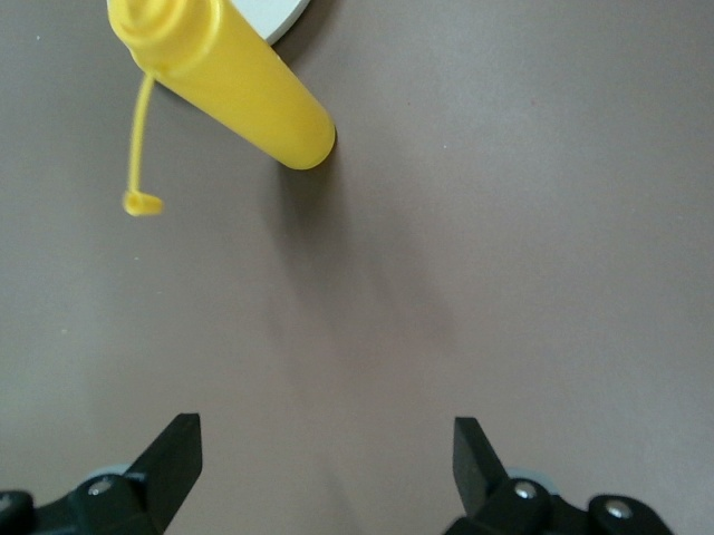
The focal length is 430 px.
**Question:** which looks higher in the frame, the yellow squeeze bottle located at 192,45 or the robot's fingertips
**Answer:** The yellow squeeze bottle located at 192,45.

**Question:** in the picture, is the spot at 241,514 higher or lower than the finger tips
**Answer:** Lower.

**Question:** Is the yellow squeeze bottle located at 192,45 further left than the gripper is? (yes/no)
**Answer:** Yes.

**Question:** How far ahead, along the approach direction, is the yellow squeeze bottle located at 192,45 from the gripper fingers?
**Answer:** 0.023 m.

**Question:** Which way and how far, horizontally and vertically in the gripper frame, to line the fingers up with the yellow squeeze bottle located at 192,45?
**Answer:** 0.055 m to the left; 0.147 m up.

